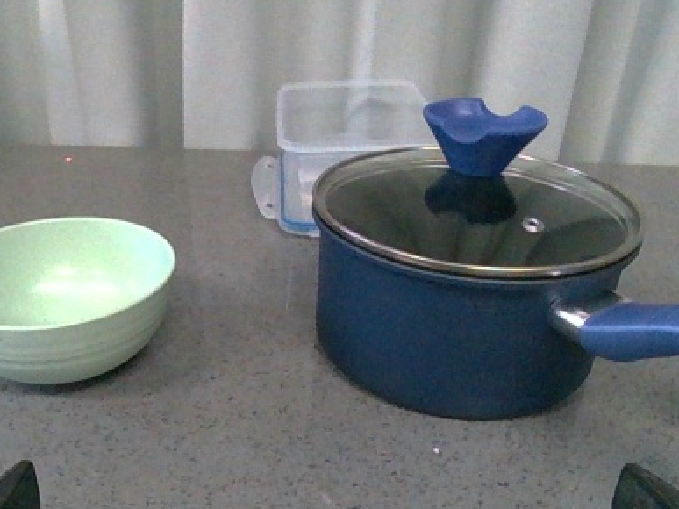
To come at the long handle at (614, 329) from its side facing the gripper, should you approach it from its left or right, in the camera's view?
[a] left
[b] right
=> a
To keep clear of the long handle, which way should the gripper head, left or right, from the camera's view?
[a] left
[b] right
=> a
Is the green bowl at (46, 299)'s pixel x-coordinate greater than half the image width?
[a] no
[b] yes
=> a
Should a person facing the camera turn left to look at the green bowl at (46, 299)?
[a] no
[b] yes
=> a
